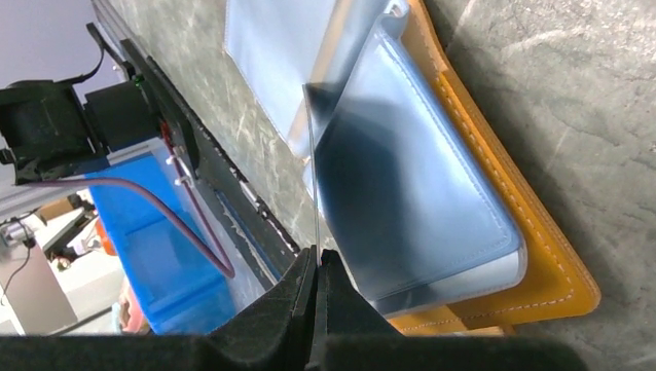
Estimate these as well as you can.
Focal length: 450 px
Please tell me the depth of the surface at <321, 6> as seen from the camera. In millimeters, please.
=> roughly 131 millimeters
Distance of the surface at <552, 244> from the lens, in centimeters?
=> roughly 8.9 centimeters
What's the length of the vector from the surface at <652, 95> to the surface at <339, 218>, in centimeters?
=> roughly 11.1 centimeters
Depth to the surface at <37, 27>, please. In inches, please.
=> roughly 25.0 inches
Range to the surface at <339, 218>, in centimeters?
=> roughly 16.7 centimeters
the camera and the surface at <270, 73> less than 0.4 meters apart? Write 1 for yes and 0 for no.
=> 1
